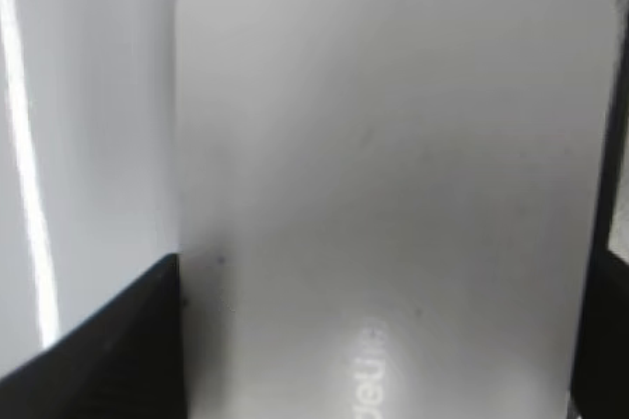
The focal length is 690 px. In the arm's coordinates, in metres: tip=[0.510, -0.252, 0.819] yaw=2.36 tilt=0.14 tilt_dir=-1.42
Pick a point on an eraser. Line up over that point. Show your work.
Eraser: at (385, 205)
Going straight down, the gripper lands at: (381, 295)
Gap right in the image ≈ 0.002 m
Gap up in the image ≈ 0.023 m
Image right, in the arm's axes = (cos(yaw), sin(yaw)) = (cos(2.36), sin(2.36)) = (-0.710, 0.704)
Image up, in the arm's axes = (-sin(yaw), cos(yaw)) = (-0.704, -0.710)
Move = gap right × image right + gap up × image up = 0.002 × (-0.710, 0.704) + 0.023 × (-0.704, -0.710) = (-0.018, -0.015) m
Target = tip + move = (0.510, -0.252) + (-0.018, -0.015) = (0.492, -0.267) m
Length of the move = √((-0.018)² + (-0.015)²) = 0.023 m
Lined up before the move (within 0.02 m)? 0.023 ≥ 0.02, so no
